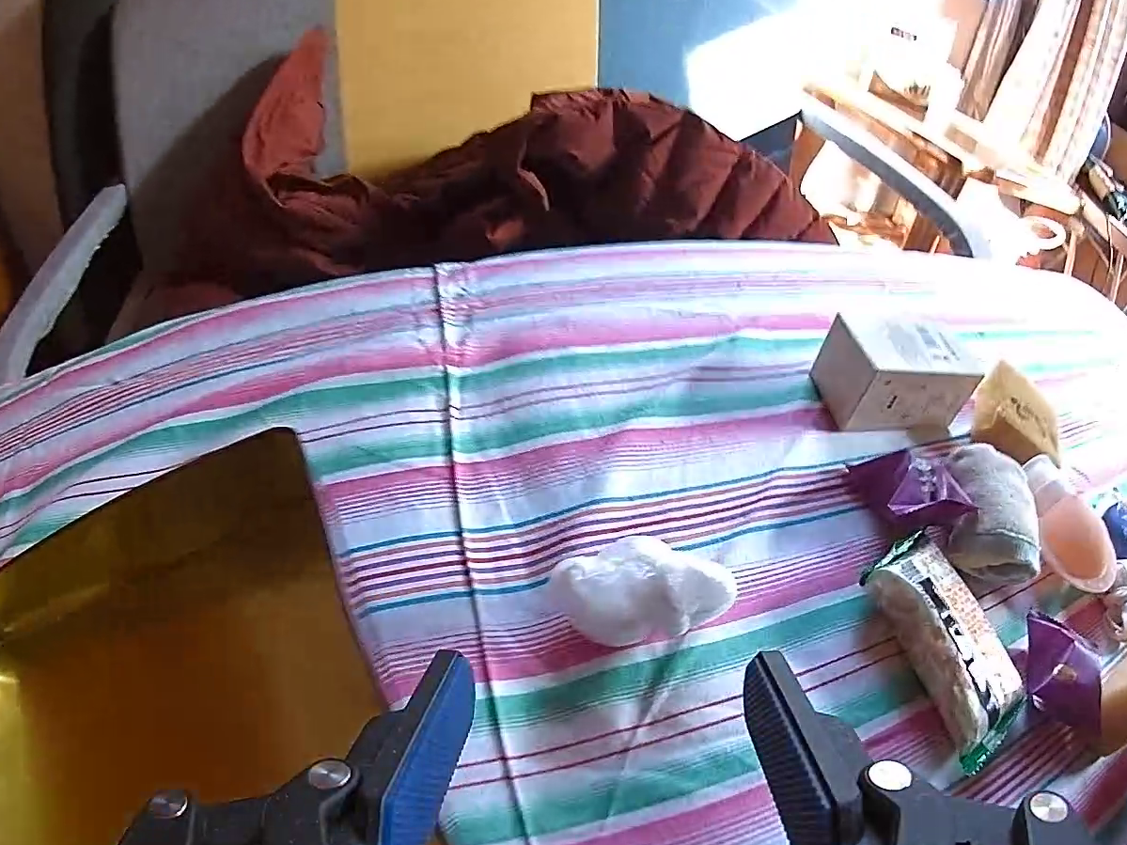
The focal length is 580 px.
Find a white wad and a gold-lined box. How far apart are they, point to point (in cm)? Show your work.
White wad: at (640, 588), depth ≈ 20.8 cm
Gold-lined box: at (151, 649), depth ≈ 20.2 cm
Difference across the image ≈ 22.7 cm
Depth difference = 20.8 - 20.2 = 0.6 cm
Total distance = √(difference across the image² + depth difference²) = √(22.7² + 0.6²) = 22.7 cm
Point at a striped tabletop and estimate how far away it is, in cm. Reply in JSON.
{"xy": [621, 837], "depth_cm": 18.5}
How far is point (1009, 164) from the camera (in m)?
0.820
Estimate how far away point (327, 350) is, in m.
0.312
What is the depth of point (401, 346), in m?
0.316
